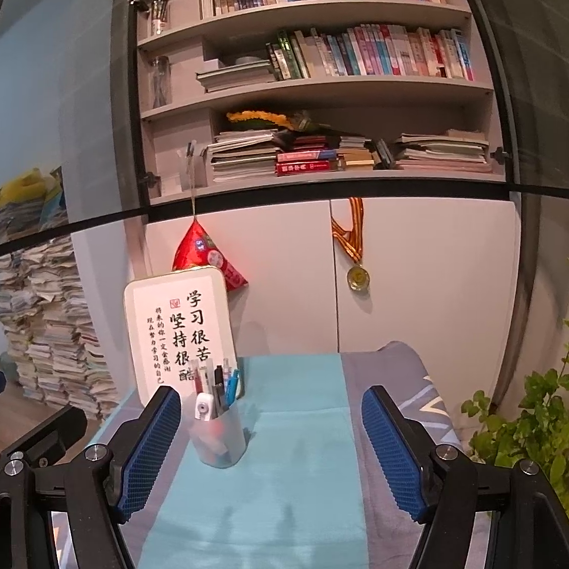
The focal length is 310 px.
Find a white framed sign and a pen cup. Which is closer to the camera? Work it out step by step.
White framed sign: at (178, 317), depth ≈ 53.5 cm
Pen cup: at (220, 444), depth ≈ 37.2 cm
Depths: 37.2 < 53.5
Answer: pen cup
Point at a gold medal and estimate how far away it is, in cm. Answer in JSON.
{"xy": [357, 276], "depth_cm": 75.2}
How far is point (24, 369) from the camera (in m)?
1.29
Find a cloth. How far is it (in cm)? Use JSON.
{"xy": [299, 531], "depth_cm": 28.3}
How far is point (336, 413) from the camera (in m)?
0.47
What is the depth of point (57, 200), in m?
0.75
